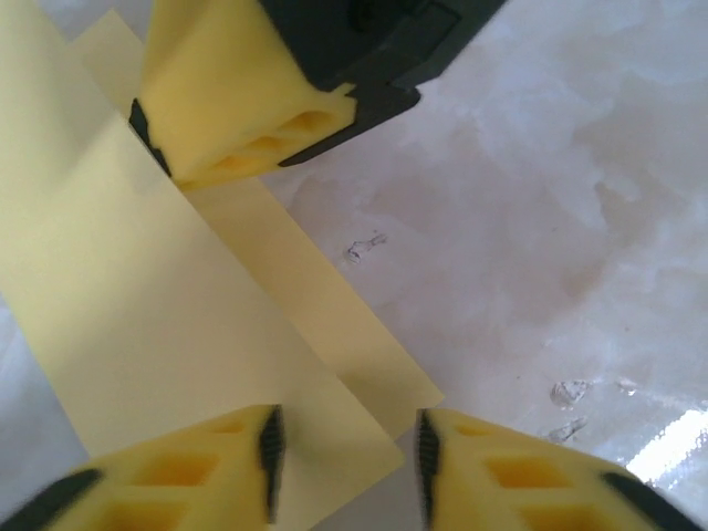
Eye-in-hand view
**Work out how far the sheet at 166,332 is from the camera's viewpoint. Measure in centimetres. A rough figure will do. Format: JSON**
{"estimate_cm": 10}

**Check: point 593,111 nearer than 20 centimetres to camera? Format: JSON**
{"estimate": true}

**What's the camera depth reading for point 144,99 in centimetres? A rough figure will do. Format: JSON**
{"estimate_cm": 10}

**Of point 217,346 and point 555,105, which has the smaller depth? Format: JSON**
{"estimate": "point 217,346"}

